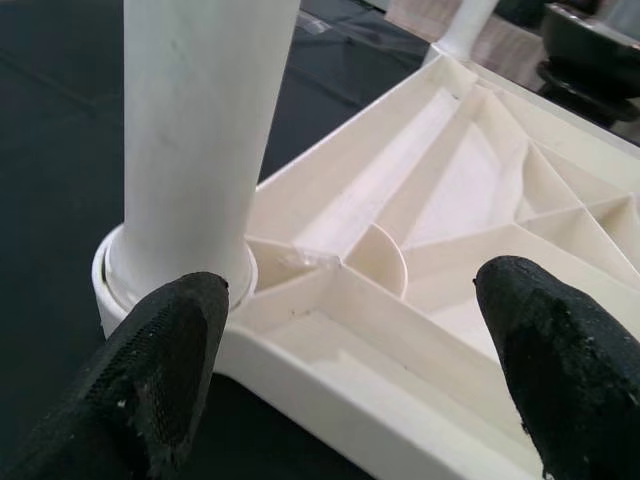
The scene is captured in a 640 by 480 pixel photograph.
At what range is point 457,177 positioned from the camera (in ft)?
1.002

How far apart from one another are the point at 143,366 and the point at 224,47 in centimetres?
6.2

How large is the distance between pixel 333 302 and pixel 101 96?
0.201 meters

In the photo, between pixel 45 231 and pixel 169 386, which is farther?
pixel 45 231

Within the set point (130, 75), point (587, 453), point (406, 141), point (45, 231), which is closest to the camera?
point (587, 453)

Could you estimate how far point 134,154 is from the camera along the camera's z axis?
0.097m

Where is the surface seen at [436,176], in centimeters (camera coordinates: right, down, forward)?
(8.5, -4.3, 29.3)

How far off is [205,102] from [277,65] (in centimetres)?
1.8

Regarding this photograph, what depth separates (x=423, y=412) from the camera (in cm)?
16.2

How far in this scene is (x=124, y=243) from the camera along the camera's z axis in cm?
11.8

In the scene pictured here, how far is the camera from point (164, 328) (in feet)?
0.233

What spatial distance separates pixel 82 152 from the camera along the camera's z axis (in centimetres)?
21.5

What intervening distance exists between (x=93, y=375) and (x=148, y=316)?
0.014 m

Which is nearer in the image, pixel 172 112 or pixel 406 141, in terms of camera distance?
pixel 172 112

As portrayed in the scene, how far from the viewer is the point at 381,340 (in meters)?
0.177

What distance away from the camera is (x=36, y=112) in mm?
226

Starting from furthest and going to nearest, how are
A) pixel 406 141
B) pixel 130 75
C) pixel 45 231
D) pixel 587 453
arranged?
1. pixel 406 141
2. pixel 45 231
3. pixel 130 75
4. pixel 587 453

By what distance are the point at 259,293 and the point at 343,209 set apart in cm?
8.9

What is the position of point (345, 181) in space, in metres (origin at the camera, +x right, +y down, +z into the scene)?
(0.016, -0.032, 0.242)

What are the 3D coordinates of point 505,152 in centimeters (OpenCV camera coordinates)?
(16.1, -7.2, 34.8)

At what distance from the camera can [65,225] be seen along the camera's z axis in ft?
0.581

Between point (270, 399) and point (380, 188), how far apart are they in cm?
14.9
